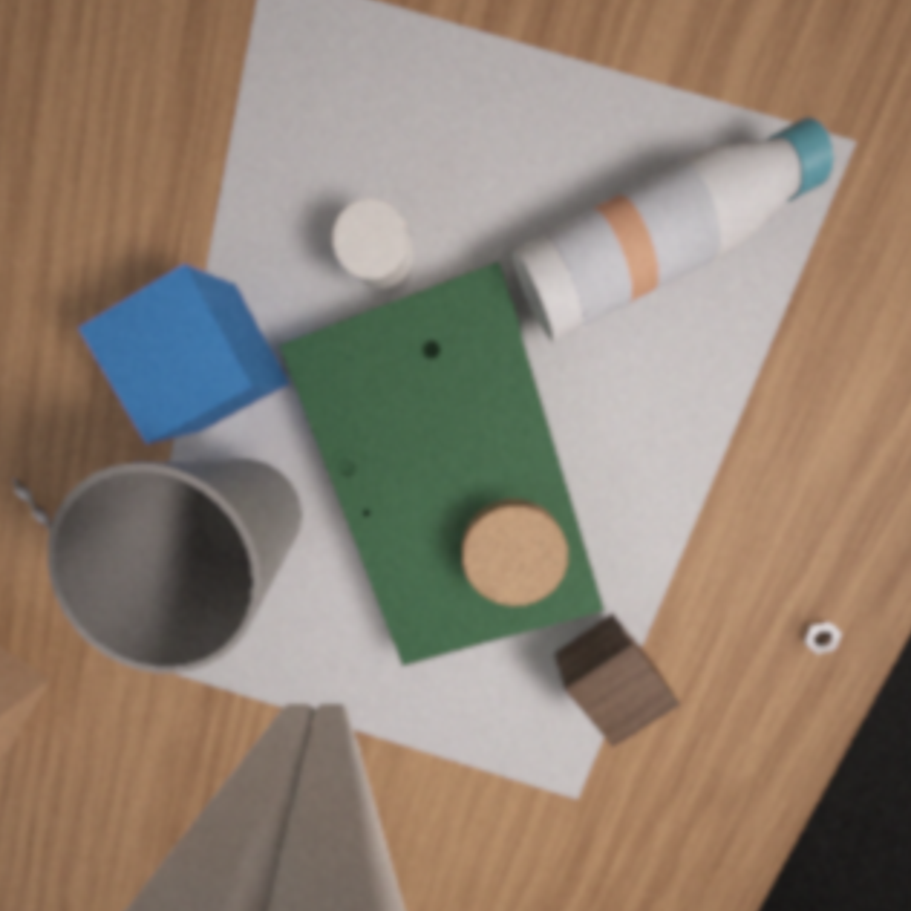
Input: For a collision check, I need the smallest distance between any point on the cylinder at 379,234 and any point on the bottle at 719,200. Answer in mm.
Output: 51 millimetres
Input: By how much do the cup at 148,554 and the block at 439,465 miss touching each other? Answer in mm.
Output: 25 millimetres
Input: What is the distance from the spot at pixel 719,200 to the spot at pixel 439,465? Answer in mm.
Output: 170 millimetres
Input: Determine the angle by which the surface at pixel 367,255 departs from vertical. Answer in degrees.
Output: 90°
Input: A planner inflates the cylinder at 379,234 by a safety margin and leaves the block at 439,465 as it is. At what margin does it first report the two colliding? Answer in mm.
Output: 11 millimetres
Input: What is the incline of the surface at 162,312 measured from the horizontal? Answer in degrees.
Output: 0°
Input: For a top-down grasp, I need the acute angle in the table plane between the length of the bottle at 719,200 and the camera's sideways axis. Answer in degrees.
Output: 26°
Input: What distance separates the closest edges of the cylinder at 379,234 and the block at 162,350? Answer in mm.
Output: 59 millimetres
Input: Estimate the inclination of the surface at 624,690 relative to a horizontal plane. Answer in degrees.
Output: 0°
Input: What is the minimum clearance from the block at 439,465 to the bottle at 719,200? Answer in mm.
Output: 7 millimetres
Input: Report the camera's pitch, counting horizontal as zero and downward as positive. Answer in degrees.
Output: 82°
